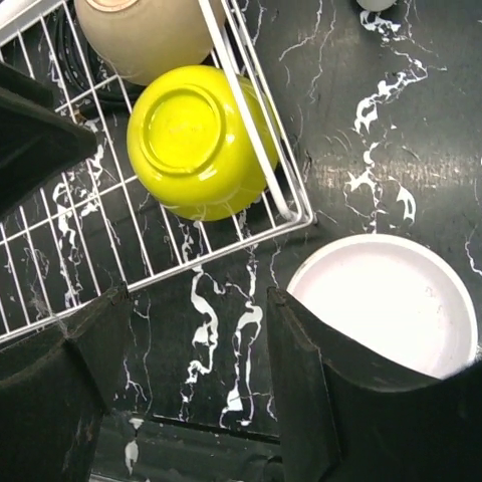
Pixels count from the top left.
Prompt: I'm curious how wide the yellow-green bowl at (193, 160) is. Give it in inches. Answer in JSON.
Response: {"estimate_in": 3.2}

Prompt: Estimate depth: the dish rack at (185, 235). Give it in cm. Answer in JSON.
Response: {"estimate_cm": 38.5}

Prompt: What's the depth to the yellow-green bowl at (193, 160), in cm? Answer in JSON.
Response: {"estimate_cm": 28.2}

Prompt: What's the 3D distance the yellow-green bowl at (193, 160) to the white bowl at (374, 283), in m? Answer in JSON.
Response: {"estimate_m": 0.144}

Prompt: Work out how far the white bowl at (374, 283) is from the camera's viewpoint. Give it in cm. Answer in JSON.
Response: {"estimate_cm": 28.8}

